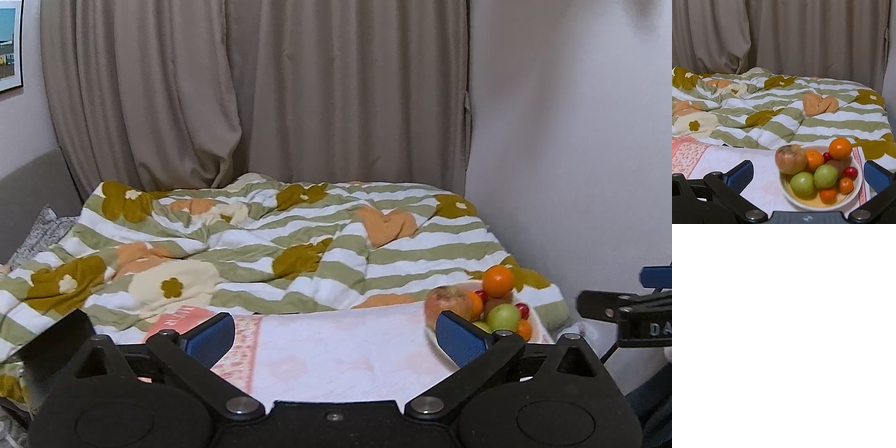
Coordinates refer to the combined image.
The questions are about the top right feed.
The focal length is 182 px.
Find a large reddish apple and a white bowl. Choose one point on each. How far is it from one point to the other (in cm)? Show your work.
Large reddish apple: at (791, 158), depth ≈ 37.7 cm
White bowl: at (856, 188), depth ≈ 37.7 cm
Difference across the image ≈ 16.2 cm
Depth difference = 37.7 - 37.7 = 0.0 cm
Distance = sqrt(difference across the image^2 + depth difference^2) = sqrt(16.2^2 + 0.0^2) = 16.2 cm
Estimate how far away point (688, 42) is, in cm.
129.5
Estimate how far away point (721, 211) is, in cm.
5.5
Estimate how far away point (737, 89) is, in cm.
119.2
